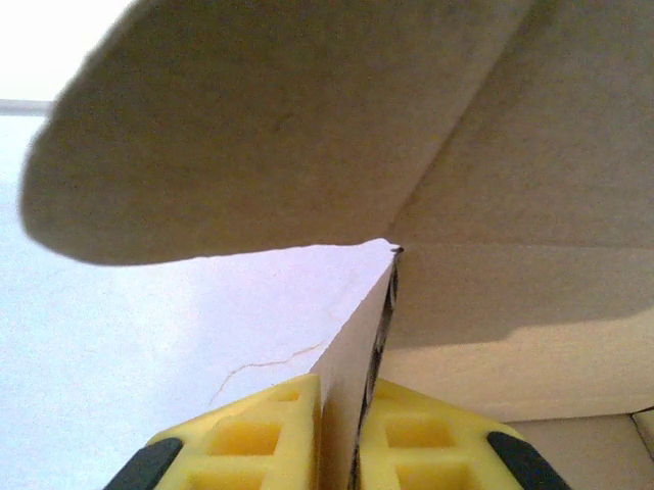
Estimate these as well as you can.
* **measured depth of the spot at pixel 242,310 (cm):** 31.2
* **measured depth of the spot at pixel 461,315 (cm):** 12.6
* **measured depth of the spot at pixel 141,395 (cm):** 26.0
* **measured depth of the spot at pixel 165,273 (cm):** 32.1
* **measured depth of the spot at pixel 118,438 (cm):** 24.3
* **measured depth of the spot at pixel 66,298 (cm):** 29.3
